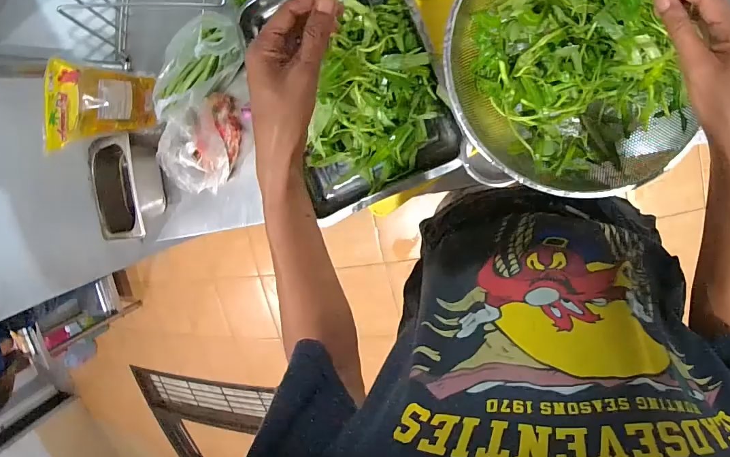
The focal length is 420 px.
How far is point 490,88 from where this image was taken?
45.0 cm

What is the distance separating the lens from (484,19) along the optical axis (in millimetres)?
417

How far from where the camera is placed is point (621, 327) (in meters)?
0.262

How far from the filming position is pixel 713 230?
0.261 metres

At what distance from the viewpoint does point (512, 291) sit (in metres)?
0.326

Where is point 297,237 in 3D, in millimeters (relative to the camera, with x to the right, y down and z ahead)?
(-57, 8, 350)

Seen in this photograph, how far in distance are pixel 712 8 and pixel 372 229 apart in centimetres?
137.2

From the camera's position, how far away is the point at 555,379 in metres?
0.230

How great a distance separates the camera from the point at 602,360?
235 millimetres

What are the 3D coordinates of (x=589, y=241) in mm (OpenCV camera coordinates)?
(224, 18, 379)

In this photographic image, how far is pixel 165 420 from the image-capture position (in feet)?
8.165

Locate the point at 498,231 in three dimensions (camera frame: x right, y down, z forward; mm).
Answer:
(138, 4, 420)

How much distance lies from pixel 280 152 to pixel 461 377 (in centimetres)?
20.4

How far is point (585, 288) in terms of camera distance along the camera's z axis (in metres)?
0.316
